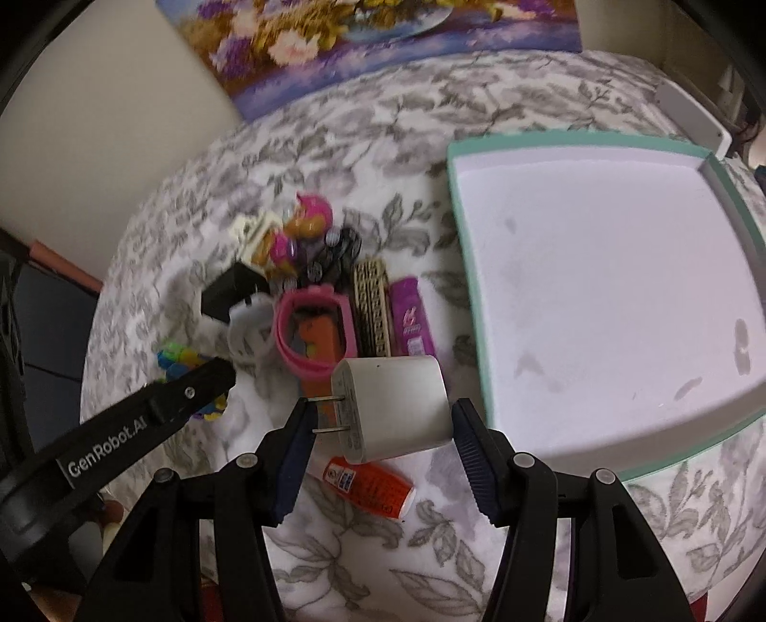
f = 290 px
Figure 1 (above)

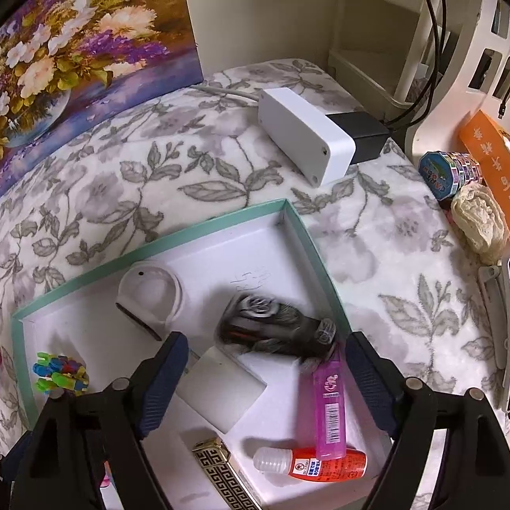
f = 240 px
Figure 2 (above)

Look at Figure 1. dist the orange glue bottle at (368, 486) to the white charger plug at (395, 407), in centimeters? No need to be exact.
7cm.
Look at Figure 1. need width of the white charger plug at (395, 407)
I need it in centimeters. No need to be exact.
5cm.
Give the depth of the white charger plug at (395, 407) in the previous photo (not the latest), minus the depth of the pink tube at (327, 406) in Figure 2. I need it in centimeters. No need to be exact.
-2cm.
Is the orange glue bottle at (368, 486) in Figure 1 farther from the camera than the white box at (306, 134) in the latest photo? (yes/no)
No.
